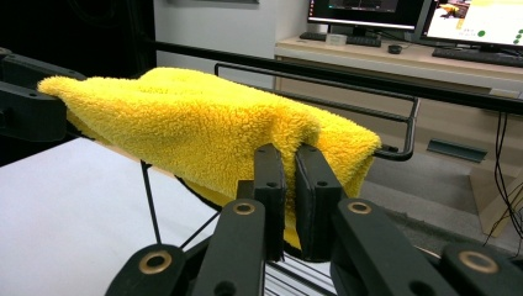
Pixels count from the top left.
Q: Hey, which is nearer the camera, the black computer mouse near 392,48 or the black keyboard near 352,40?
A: The black computer mouse
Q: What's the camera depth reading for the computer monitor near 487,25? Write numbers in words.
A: One hundred twenty-one centimetres
